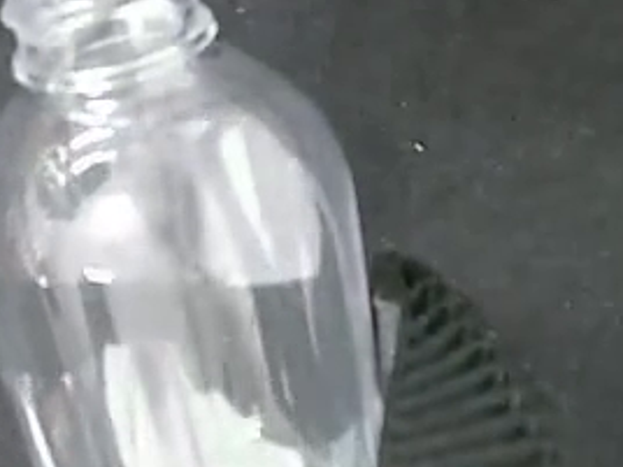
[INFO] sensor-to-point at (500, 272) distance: 0.207 m
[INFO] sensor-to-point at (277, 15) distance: 0.186 m
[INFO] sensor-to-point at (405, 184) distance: 0.199 m
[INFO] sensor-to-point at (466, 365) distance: 0.114 m
